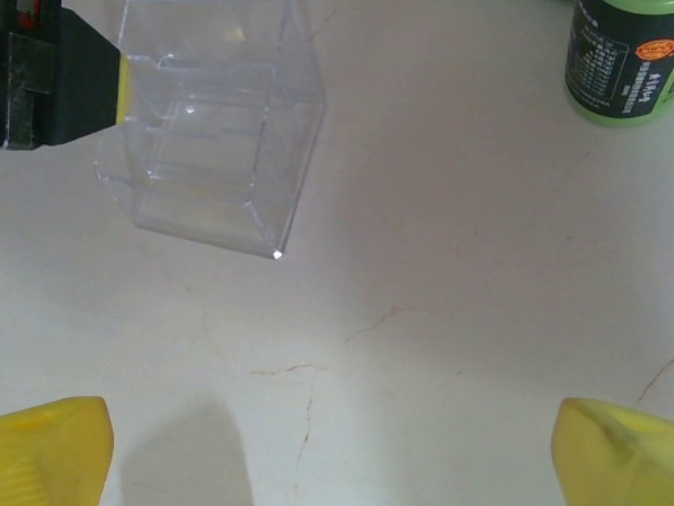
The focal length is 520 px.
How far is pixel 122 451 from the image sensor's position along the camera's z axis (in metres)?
0.286

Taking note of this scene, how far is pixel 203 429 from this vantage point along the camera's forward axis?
0.895 feet

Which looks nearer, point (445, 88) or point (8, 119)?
point (8, 119)

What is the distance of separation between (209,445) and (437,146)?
196 mm

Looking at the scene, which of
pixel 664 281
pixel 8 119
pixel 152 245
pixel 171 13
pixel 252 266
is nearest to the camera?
pixel 8 119

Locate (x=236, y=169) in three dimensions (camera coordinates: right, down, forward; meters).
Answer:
(-0.059, -0.049, 0.302)

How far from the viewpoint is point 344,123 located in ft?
0.939

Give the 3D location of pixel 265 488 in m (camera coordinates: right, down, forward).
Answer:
(-0.035, 0.116, 0.255)

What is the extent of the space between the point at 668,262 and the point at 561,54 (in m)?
0.112

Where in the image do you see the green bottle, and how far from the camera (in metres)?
[644, 17], 0.167 metres

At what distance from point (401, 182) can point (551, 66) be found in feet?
0.307

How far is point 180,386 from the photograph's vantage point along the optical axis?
283 millimetres

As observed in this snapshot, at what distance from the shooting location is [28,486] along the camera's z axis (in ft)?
0.230

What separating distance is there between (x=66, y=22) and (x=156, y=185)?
4.78 inches

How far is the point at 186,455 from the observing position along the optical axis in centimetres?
27.3

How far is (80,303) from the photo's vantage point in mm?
318

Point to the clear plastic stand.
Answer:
(217, 122)

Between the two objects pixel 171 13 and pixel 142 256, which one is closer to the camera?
pixel 142 256

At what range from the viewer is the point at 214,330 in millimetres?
283
